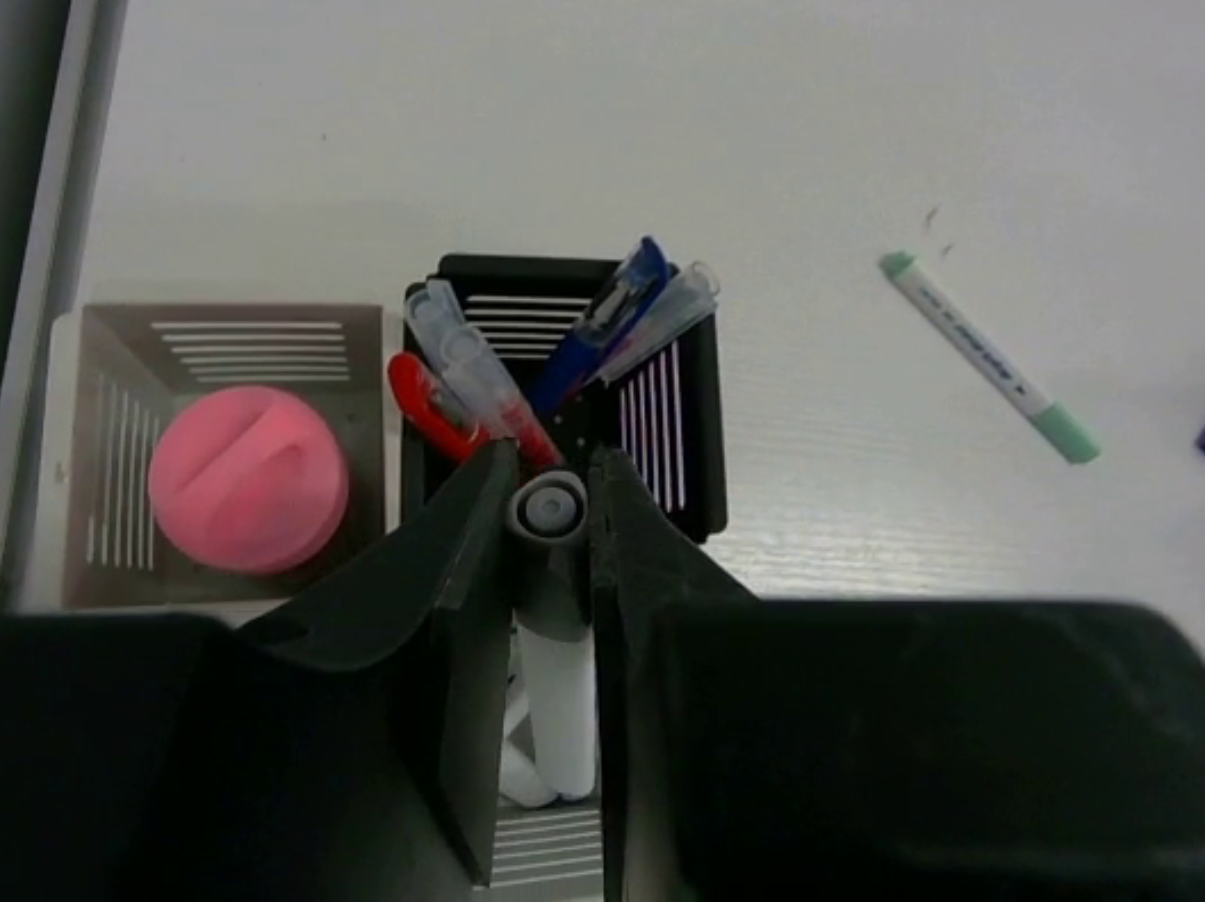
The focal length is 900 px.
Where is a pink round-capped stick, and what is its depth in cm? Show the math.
Pixel: (251, 479)
Endpoints: (149, 480), (347, 480)
Apparent size = 347 − 149 = 198 px
Physical size ≈ 4.2 cm
Distance from the camera = focal length × physical size ÷ apparent size = 900 × 4.2 ÷ 198 = 19.1 cm
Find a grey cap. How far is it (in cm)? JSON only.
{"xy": [547, 513], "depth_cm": 12.4}
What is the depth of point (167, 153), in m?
0.339
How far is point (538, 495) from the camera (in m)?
0.126
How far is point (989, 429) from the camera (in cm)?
38.4
